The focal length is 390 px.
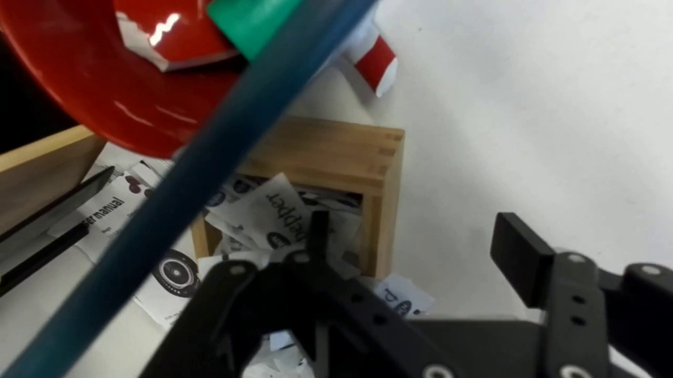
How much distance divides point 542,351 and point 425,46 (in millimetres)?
140

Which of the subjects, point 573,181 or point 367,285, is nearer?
point 367,285

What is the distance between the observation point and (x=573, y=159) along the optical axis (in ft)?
0.587

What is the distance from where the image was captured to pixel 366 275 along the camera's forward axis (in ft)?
0.533

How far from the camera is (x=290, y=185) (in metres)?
0.153

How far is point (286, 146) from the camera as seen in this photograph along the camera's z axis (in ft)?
0.568

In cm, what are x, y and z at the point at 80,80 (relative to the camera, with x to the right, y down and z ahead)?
(-7.1, -3.0, 10.6)

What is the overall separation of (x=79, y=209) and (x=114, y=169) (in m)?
0.058

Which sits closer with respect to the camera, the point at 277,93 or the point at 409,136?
the point at 277,93

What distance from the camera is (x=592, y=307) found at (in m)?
0.091

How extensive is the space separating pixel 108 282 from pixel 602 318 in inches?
3.99

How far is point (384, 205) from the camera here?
15.2 cm

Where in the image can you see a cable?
[211, 162]

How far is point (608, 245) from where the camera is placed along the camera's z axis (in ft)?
0.629

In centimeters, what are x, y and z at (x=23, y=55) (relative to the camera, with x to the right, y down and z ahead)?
(-7.9, -3.4, 9.8)

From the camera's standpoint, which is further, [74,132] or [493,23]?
[74,132]

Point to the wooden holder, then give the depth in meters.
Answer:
[326, 151], 0.169 meters

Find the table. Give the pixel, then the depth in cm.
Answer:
(462, 157), 19.3 cm

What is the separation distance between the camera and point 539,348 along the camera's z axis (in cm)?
8.4

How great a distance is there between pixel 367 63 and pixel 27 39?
0.114 m
